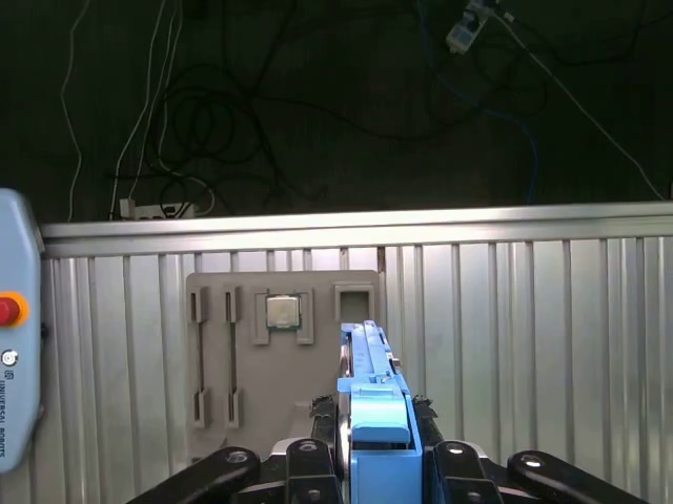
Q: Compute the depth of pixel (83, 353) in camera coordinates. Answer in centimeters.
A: Around 45.6 cm.
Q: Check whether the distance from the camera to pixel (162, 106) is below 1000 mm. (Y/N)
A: N
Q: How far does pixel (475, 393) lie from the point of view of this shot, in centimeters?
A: Looks like 44.9 cm.
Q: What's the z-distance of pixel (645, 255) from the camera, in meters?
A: It's about 0.442 m away.
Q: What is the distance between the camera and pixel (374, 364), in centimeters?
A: The camera is 16.9 cm from pixel (374, 364).
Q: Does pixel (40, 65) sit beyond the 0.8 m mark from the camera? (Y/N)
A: Y
